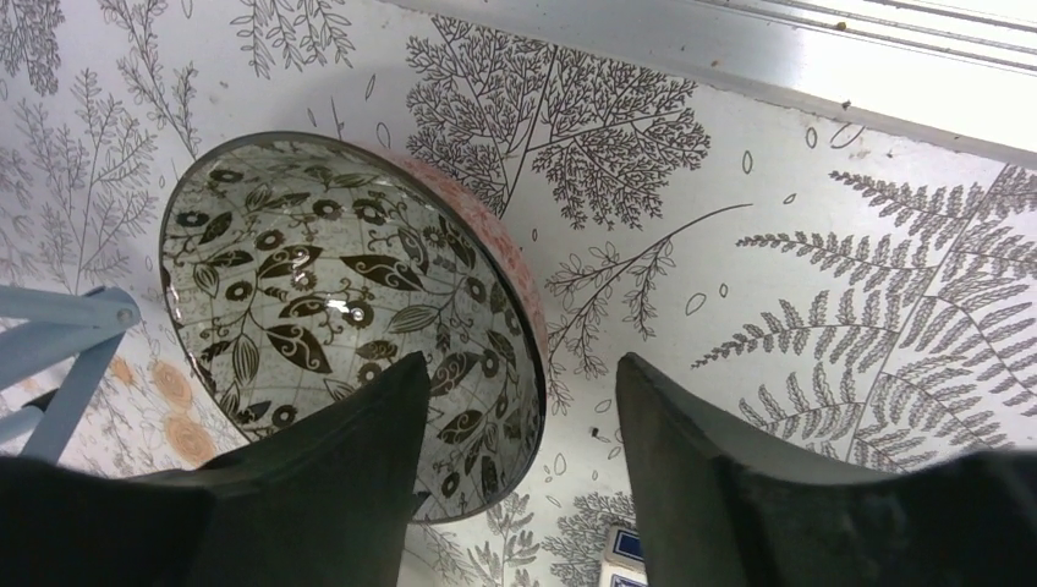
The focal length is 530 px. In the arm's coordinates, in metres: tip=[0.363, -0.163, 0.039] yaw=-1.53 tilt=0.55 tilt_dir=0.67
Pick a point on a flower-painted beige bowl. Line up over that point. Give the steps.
Flower-painted beige bowl: at (344, 265)
Going straight down, the gripper lands at: (556, 313)
Error right in the picture: about -0.070 m
Error up in the picture: about 0.015 m
Picture right, in the arm's axes = (cos(yaw), sin(yaw)) = (cos(-1.53), sin(-1.53)) = (0.041, -0.999)
Picture up, in the arm's axes = (-sin(yaw), cos(yaw)) = (0.999, 0.041)
Move = error right * picture right + error up * picture up = -0.070 * (0.041, -0.999) + 0.015 * (0.999, 0.041) = (0.012, 0.071) m
Goal = tip + move = (0.363, -0.163) + (0.012, 0.071) = (0.375, -0.092) m
Length of the move = sqrt(0.012^2 + 0.071^2) = 0.072 m
Lined up to begin with (within 0.02 m)? 0.072 >= 0.02, so no
